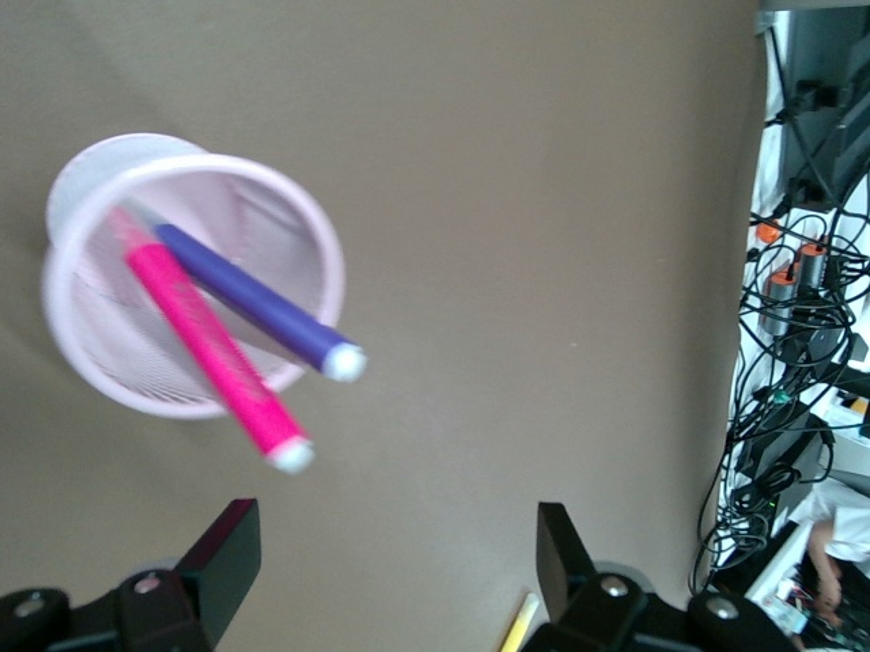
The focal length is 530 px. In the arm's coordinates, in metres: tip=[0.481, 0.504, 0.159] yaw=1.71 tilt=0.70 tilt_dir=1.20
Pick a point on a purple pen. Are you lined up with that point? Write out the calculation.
Purple pen: at (252, 303)
Where the gripper would land, going straight down: (231, 335)
Offset right in the picture: about -0.017 m, ignoring height (the point only appears right of the landing spot because of the viewpoint)
Offset up in the picture: about 0.058 m
Picture right, in the arm's axes = (cos(yaw), sin(yaw)) = (cos(1.71), sin(1.71)) = (-0.139, 0.990)
Picture up, in the arm's axes = (-sin(yaw), cos(yaw)) = (-0.990, -0.139)
Move = offset right * picture right + offset up * picture up = -0.017 * (-0.139, 0.990) + 0.058 * (-0.990, -0.139) = (-0.055, -0.025) m
Goal = tip + move = (0.481, 0.504) + (-0.055, -0.025) = (0.426, 0.479) m
Distance to move = sqrt((-0.055)^2 + (-0.025)^2) = 0.060 m
Lined up (within 0.02 m)? 0.060 >= 0.02, so no
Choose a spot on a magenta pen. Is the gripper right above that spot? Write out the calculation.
Magenta pen: at (205, 347)
Where the gripper would land, going straight down: (231, 335)
Offset right in the picture: about -0.036 m
Offset up in the picture: about 0.053 m, ignoring height (the point only appears below the landing spot because of the viewpoint)
Picture right, in the arm's axes = (cos(yaw), sin(yaw)) = (cos(1.71), sin(1.71)) = (-0.139, 0.990)
Picture up, in the arm's axes = (-sin(yaw), cos(yaw)) = (-0.990, -0.139)
Move = offset right * picture right + offset up * picture up = -0.036 * (-0.139, 0.990) + 0.053 * (-0.990, -0.139) = (-0.047, -0.043) m
Goal = tip + move = (0.481, 0.504) + (-0.047, -0.043) = (0.434, 0.461) m
Distance to move = sqrt((-0.047)^2 + (-0.043)^2) = 0.064 m
Lined up (within 0.02 m)? 0.064 >= 0.02, so no
